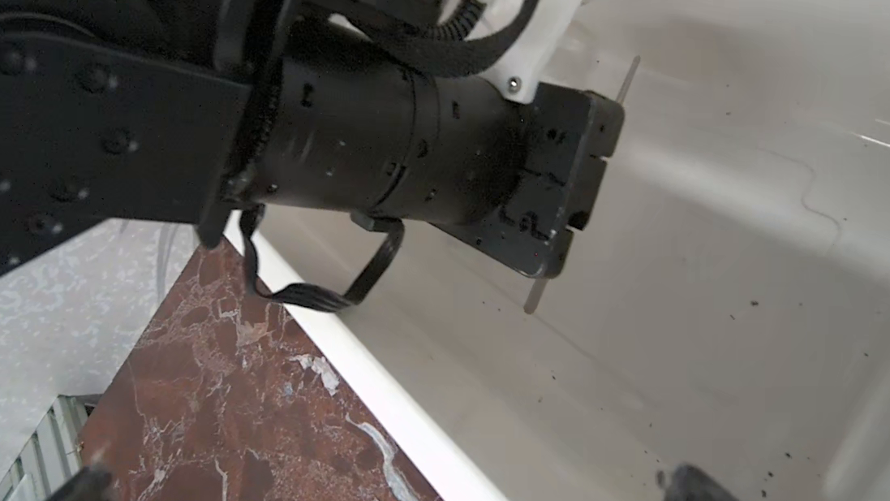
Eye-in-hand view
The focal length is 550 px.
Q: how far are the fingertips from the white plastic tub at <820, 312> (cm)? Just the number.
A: 25.7
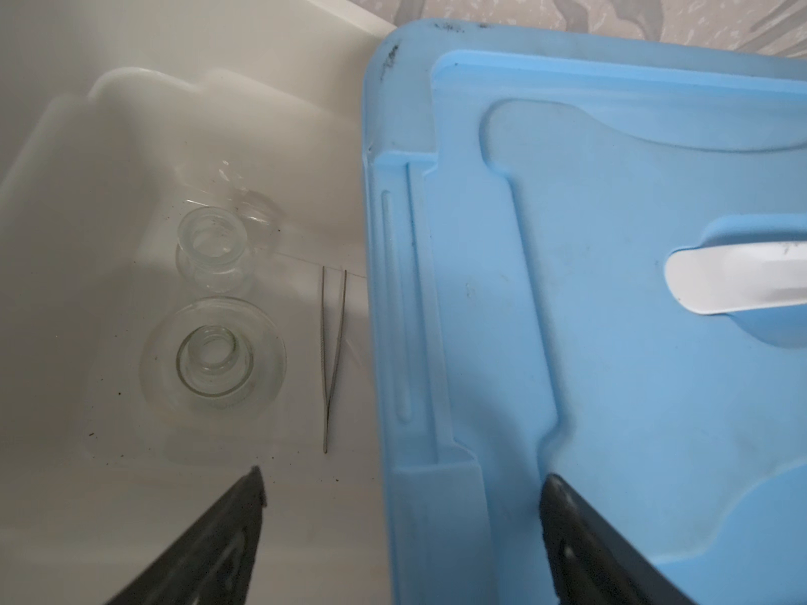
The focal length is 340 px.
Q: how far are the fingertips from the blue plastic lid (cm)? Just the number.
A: 13.2
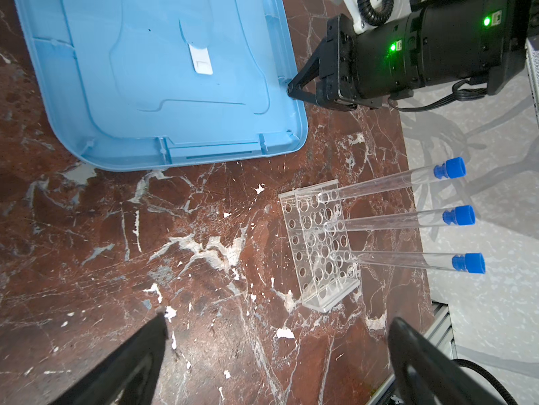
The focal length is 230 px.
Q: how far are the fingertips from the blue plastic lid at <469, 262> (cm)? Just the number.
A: 19.5
